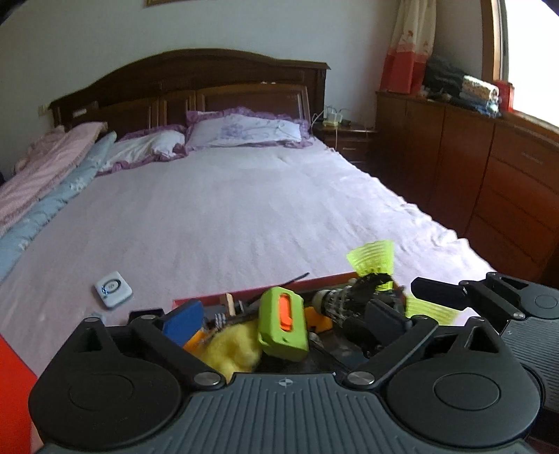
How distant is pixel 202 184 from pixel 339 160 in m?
0.608

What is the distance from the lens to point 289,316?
0.673ft

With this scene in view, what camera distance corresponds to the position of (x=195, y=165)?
1.038m

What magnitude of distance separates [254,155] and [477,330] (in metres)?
1.188

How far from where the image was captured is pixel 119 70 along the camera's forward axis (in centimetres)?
120.0

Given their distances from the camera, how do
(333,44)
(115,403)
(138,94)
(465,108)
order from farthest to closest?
(333,44) → (138,94) → (465,108) → (115,403)

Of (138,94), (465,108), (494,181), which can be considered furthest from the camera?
(138,94)

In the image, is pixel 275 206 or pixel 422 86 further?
pixel 422 86

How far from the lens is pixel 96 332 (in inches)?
2.83

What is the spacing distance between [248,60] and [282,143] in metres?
0.714

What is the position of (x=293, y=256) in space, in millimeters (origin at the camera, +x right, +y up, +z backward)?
(16, -32, -519)

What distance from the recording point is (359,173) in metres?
0.979

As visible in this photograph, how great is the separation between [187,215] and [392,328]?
64.1 cm

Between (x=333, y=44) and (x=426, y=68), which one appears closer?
(x=426, y=68)

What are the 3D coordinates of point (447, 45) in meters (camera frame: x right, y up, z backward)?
(1.182, 1.427, -1.227)

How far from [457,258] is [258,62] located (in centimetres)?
165.7

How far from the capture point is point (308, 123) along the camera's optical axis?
1615mm

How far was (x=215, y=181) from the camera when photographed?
86.1cm

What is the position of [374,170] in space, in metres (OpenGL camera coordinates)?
(0.654, 0.521, -1.821)

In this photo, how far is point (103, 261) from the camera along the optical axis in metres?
0.476

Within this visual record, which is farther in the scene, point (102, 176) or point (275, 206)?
point (102, 176)

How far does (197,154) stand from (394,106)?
1.418 metres

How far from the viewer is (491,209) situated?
101.9cm
